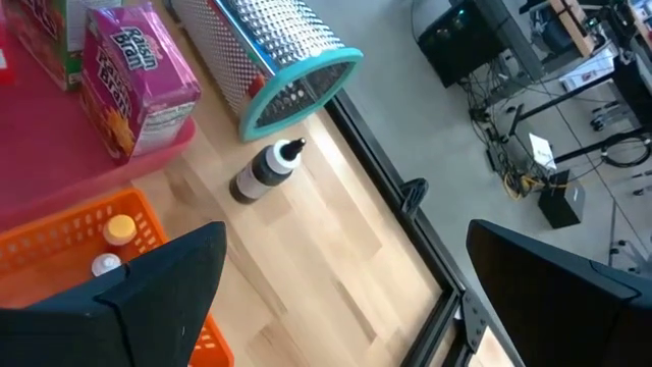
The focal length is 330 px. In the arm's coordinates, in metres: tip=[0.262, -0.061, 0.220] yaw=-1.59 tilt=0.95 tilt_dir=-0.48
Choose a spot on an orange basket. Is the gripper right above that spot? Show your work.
Orange basket: at (61, 245)
Going straight down, the gripper lands at: (196, 301)
Offset right in the picture: about -0.106 m
Offset up in the picture: about 0.031 m
Picture right, in the arm's axes = (cos(yaw), sin(yaw)) = (cos(-1.59), sin(-1.59)) = (-0.019, -1.000)
Picture up, in the arm's axes = (-sin(yaw), cos(yaw)) = (1.000, -0.019)
Move = offset right * picture right + offset up * picture up = -0.106 * (-0.019, -1.000) + 0.031 * (1.000, -0.019) = (0.033, 0.105) m
Target = tip + move = (0.262, -0.061) + (0.033, 0.105) = (0.295, 0.044) m
Distance to move = sqrt(0.033^2 + 0.105^2) = 0.110 m
Lined up (within 0.02 m)? 0.110 >= 0.02, so no
